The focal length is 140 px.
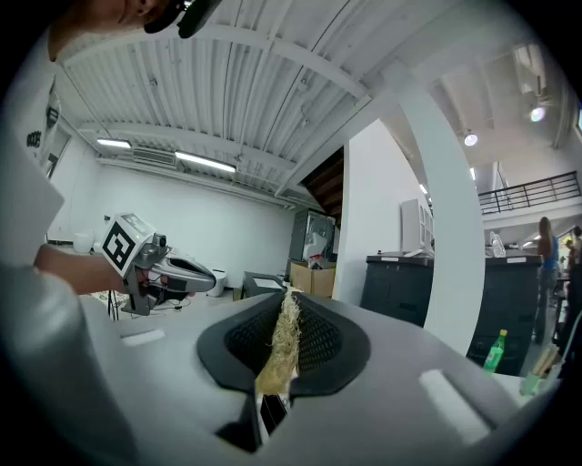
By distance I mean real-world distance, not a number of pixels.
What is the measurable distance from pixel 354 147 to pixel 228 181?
10.356 feet

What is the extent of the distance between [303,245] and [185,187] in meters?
3.461

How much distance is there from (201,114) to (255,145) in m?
1.005

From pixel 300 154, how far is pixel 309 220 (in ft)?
3.903

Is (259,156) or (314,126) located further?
(259,156)

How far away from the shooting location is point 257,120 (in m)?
1.629

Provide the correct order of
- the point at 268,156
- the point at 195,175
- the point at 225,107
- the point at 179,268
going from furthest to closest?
the point at 195,175 → the point at 268,156 → the point at 225,107 → the point at 179,268

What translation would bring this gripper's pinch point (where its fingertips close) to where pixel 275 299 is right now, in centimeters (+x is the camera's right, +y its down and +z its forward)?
(-0.4, 0.1, -1.1)

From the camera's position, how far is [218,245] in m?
3.280

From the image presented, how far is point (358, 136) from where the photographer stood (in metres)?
1.587

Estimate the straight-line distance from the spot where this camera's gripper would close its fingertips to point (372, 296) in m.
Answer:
1.139

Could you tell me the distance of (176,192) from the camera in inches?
116.65

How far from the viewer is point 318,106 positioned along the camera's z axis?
132.7 centimetres

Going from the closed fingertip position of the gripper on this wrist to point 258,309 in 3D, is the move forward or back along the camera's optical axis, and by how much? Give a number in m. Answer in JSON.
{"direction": "back", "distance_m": 0.027}

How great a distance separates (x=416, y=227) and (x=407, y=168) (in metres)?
1.712

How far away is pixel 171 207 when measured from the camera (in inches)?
113.36

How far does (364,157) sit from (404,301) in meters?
1.666

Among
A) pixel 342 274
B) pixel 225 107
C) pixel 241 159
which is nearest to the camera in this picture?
pixel 342 274

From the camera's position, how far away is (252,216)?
373.3 centimetres

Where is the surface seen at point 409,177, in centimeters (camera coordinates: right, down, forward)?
(253.7, -109.1, 227.7)

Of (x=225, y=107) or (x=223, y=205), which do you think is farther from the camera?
(x=223, y=205)

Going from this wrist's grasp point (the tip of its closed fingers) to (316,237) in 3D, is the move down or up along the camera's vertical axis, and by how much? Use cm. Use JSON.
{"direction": "down", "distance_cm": 8.7}

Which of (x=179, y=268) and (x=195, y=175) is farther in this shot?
(x=195, y=175)

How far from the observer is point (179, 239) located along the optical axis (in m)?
2.905

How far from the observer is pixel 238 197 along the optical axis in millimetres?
3642

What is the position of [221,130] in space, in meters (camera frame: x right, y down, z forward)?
(-1.120, -1.585, 1.811)

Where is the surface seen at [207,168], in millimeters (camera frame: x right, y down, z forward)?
(-2111, -1517, 3035)
